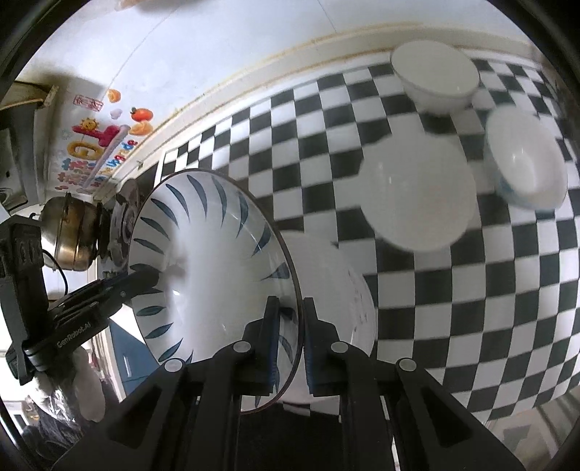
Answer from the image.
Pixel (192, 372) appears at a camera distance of 64 millimeters.
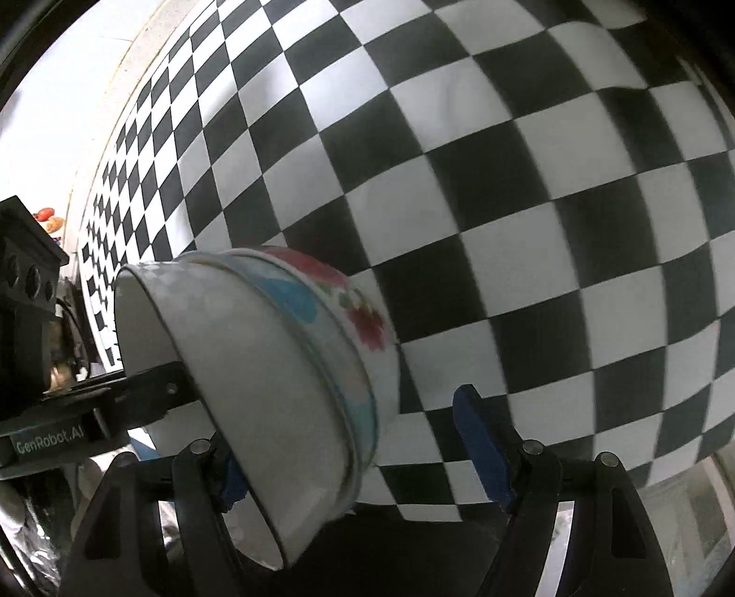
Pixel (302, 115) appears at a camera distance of 134 millimeters.
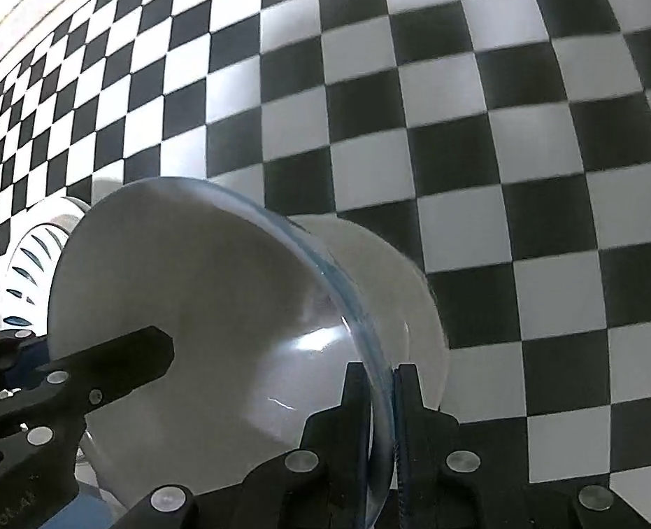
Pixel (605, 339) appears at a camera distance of 181 millimeters.
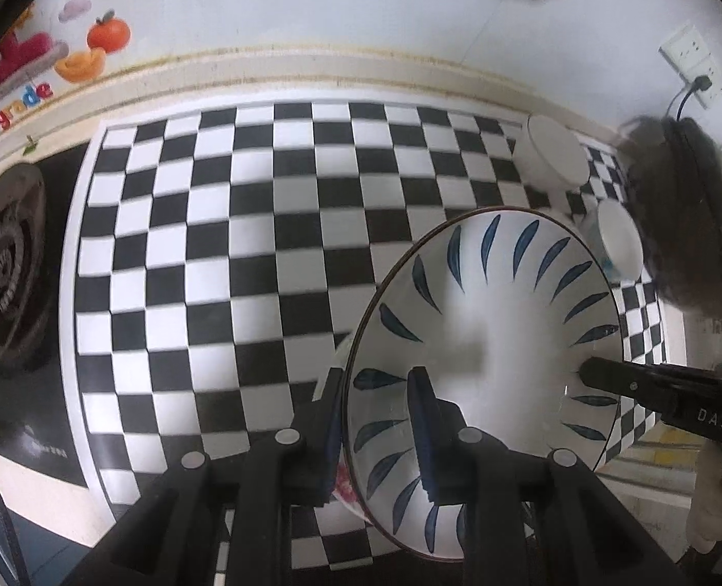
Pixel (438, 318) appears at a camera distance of 168 millimeters.
